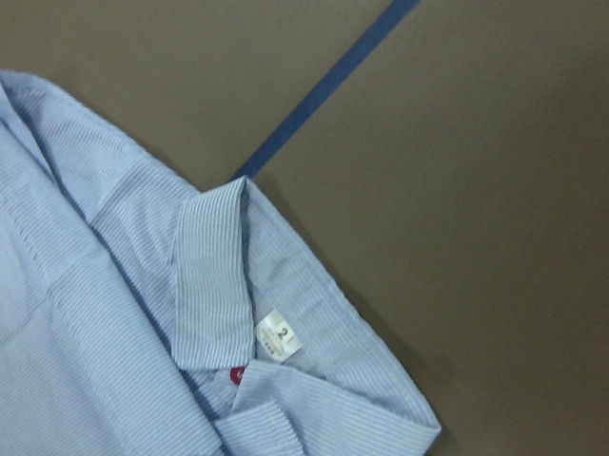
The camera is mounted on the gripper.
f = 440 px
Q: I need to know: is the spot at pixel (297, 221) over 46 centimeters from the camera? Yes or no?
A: no
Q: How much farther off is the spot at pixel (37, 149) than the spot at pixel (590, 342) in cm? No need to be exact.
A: approx. 12 centimeters
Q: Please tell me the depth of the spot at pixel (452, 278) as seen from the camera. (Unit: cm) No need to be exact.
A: approx. 21 centimeters
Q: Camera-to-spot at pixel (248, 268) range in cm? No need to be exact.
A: approx. 25 centimeters
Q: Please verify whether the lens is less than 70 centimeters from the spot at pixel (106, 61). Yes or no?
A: yes
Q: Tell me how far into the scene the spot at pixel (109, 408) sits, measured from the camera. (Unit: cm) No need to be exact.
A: approx. 26 centimeters
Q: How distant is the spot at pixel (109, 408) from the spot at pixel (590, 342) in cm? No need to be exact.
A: approx. 26 centimeters
